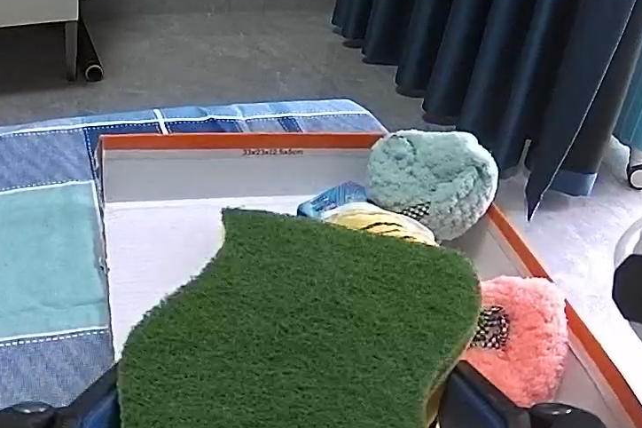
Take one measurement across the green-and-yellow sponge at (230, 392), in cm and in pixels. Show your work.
Physical size ≈ 5.8 cm
Edge pixels: (118, 383), (424, 410)
Size in the image = √((424 − 118)² + (410 − 383)²) = 307 px
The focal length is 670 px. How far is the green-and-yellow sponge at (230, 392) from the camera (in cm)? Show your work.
Distance from the camera = focal length × physical size ÷ size in the image = 670 × 5.8 ÷ 307 = 12.7 cm
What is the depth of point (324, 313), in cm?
13.8
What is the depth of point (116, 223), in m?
0.397
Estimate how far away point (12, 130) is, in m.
0.475
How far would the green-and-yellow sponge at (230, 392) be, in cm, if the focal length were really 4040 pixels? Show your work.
Distance from the camera = focal length × physical size ÷ size in the image = 4040 × 5.8 ÷ 307 = 76.3 cm
